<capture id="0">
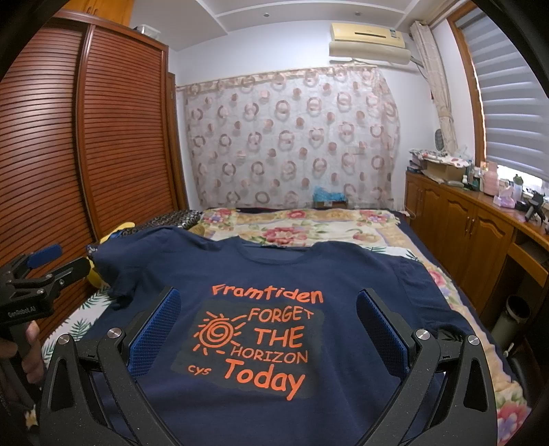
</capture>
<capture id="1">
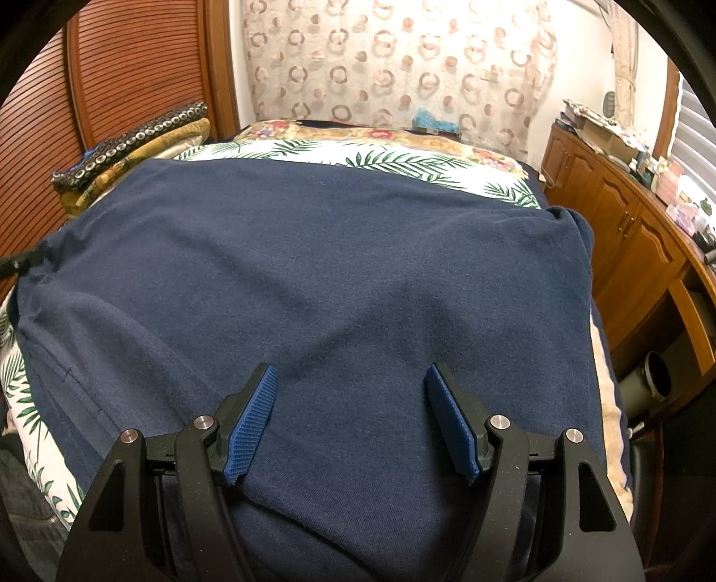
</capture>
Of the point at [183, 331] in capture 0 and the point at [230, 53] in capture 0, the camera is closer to the point at [183, 331] in capture 0.
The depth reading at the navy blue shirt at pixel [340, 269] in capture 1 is 0.16 m.
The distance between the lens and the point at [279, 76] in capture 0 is 1.75 m.
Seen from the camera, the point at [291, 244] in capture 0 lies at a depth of 1.09 m.
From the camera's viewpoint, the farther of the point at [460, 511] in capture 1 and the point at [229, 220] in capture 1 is the point at [229, 220] in capture 1.
